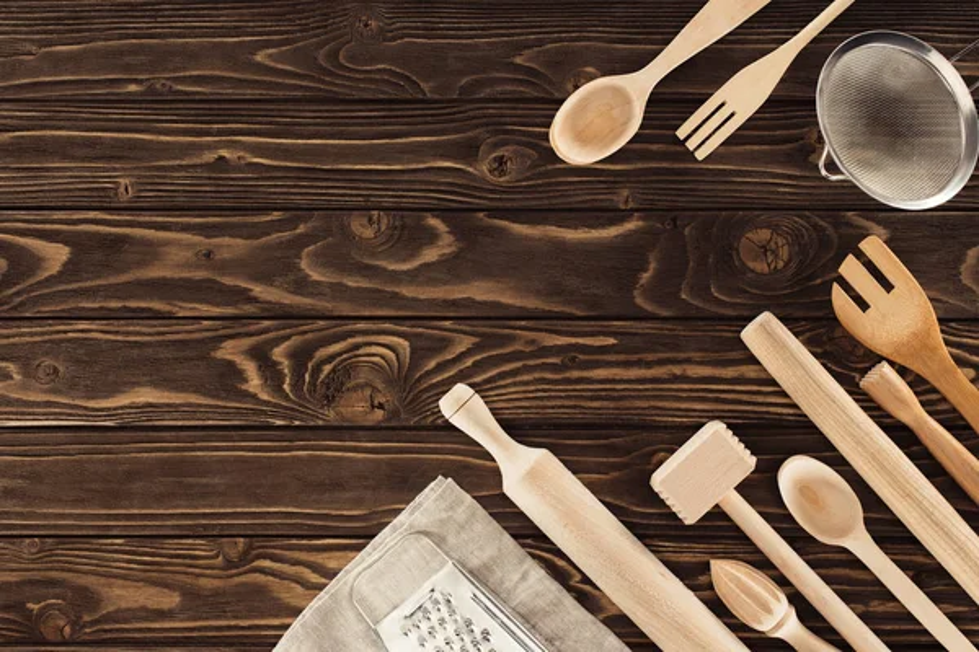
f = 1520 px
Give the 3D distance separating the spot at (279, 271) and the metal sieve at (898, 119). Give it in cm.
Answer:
42.6 centimeters
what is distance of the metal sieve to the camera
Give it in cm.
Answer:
100.2 centimeters
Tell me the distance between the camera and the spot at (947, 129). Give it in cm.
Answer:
99.6 centimeters
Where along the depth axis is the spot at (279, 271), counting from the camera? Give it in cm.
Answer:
104.3 centimeters
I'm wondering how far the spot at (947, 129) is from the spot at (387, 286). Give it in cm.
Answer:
38.5 centimeters
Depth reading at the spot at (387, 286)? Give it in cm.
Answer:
104.1 centimeters
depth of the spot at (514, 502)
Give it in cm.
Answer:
102.3 centimeters
